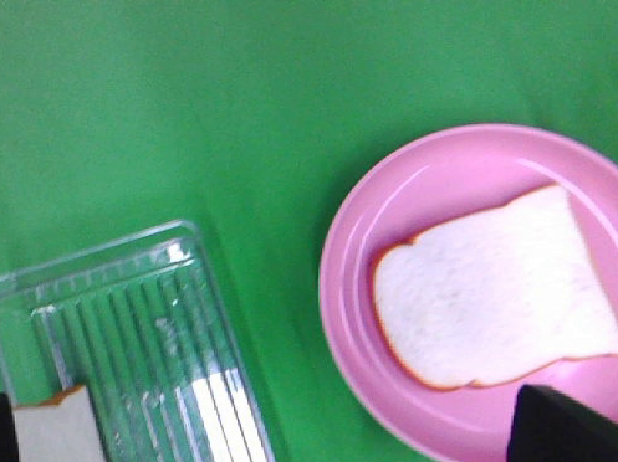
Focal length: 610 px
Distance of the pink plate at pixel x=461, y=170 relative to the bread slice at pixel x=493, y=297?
8.5 cm.
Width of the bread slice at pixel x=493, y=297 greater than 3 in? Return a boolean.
True
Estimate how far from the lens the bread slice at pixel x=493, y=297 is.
36.6 cm.
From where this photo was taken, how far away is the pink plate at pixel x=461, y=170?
39.3 cm.
